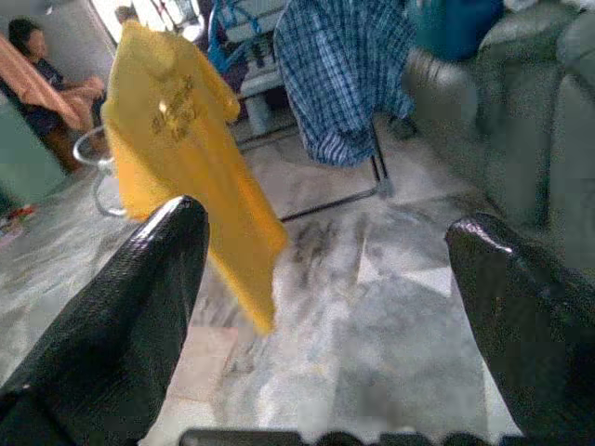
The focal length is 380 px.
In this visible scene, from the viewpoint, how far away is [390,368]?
83.0 centimetres

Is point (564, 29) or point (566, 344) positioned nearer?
point (566, 344)

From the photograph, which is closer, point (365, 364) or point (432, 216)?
point (365, 364)

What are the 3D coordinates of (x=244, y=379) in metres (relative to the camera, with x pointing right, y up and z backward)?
(-0.132, -0.391, -0.911)

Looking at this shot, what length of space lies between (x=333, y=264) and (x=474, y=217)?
1033 millimetres

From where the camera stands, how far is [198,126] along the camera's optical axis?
74.3 centimetres

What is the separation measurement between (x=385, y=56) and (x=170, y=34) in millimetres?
388

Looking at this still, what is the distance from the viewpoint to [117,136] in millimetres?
569

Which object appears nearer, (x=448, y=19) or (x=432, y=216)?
(x=448, y=19)

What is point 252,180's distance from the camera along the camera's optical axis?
944 mm

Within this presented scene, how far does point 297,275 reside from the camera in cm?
112.9

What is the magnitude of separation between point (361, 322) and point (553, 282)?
0.913 metres

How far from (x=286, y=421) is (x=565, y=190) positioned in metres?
0.756

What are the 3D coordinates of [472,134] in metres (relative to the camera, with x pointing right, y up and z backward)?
(0.453, 0.219, -0.977)

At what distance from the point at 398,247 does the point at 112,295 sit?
1086 mm

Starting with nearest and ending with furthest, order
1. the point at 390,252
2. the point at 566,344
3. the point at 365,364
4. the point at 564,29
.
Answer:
1. the point at 566,344
2. the point at 564,29
3. the point at 365,364
4. the point at 390,252

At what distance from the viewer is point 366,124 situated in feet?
2.309

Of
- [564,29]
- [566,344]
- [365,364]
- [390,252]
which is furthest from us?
[390,252]

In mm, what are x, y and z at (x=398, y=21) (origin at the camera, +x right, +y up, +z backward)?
(187, 368, -704)

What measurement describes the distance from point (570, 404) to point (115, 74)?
0.671 metres

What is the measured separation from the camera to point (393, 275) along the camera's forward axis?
1024 millimetres

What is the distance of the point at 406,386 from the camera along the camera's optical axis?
793mm

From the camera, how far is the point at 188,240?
0.082 meters
